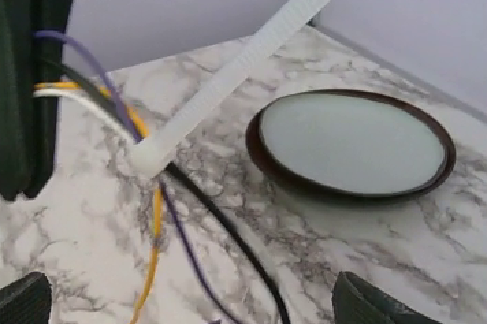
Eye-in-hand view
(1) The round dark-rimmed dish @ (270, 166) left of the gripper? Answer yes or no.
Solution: No
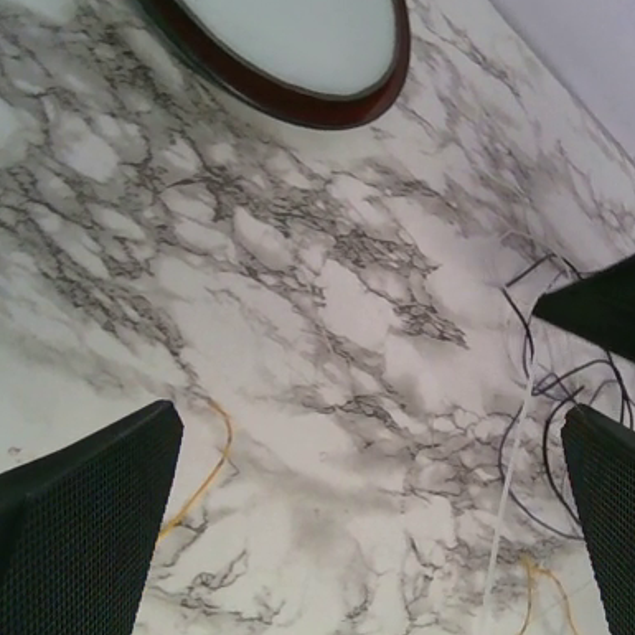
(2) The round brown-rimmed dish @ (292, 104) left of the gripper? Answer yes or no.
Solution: Yes
